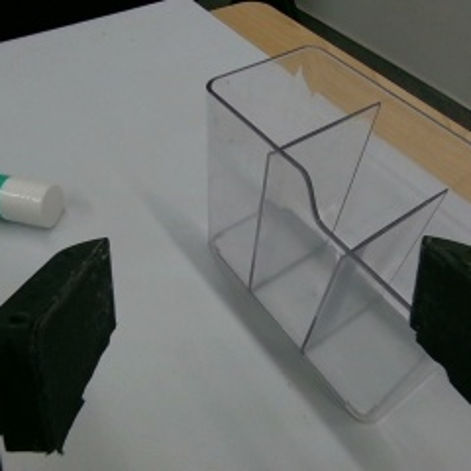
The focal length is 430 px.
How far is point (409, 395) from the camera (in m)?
0.195
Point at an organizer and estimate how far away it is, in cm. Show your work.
Pixel: (344, 177)
Edges: (247, 292), (439, 123)
Size in the image = sqrt((439 - 247)**2 + (292 - 123)**2) = 256 px
True size ~ 11.7 cm
Distance from the camera = focal length * true size / size in the image = 430 * 11.7 / 256 = 19.7 cm
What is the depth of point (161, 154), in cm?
29.3
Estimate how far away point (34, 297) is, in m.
0.073
